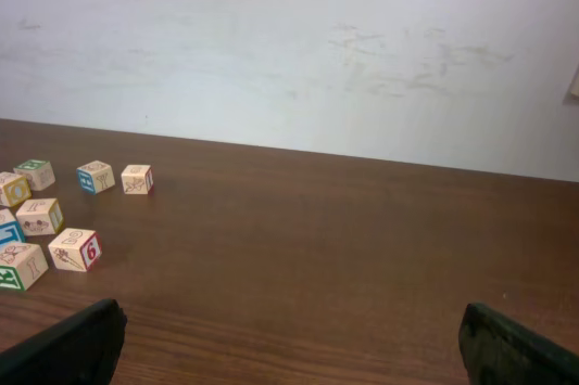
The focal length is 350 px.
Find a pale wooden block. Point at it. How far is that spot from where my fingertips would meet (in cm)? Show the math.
Where the fingertips would meet: at (289, 318), depth: about 9.5 cm
Pale wooden block: at (74, 246), depth: about 32.6 cm
Forward = object depth - fingertip depth = 32.6 - 9.5 = 23.1 cm
Right of the fingertips: about -20.1 cm
Down from the fingertips: about 1.8 cm
Total distance = sqrt(forward^2 + right^2 + down^2) = sqrt(23.1^2 + (-20.1)^2 + 1.8^2) = 30.7 cm
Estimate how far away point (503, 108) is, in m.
0.543
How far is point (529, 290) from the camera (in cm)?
35.1
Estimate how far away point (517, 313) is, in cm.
32.3
